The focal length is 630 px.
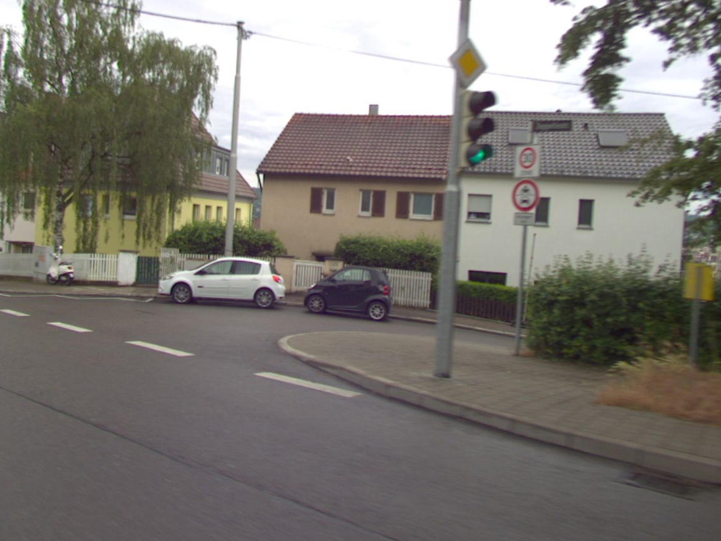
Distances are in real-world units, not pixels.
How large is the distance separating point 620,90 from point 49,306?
1235 centimetres

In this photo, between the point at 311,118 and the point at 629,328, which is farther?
the point at 311,118

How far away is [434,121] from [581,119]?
18.0 meters

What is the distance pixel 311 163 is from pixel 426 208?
16.6 feet

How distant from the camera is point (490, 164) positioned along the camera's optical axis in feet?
80.5

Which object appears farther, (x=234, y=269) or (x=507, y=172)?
(x=507, y=172)

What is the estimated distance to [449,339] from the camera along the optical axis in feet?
46.4

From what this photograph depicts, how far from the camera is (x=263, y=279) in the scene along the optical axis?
19.0 metres

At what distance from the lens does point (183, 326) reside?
11450 millimetres

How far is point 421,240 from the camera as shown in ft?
73.7

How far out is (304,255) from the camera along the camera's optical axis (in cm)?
2638

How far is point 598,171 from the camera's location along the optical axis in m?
23.7

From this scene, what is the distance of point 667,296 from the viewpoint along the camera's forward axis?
1026 cm

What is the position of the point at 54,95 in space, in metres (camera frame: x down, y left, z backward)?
(-6.38, 11.47, -22.15)

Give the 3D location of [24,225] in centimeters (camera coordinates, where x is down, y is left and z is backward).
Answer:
(-258, 2047, -3609)

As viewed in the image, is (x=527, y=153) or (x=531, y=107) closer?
(x=527, y=153)

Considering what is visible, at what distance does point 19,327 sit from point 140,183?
18541 millimetres

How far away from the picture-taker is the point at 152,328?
36.2 feet

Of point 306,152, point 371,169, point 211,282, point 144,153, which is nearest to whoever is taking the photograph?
point 211,282

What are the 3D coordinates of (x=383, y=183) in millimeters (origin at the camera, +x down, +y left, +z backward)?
(-3436, -888, -25574)

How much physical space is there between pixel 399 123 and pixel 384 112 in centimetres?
142

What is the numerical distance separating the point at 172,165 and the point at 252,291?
332 inches

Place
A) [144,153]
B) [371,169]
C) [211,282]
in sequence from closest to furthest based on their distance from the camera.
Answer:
[211,282]
[144,153]
[371,169]
